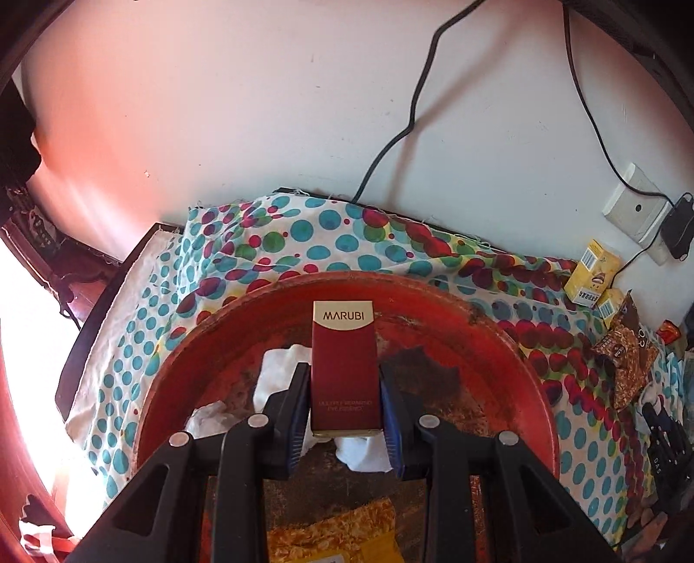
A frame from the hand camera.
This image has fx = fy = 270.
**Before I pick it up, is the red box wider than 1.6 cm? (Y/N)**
Y

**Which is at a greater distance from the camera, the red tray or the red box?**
The red tray

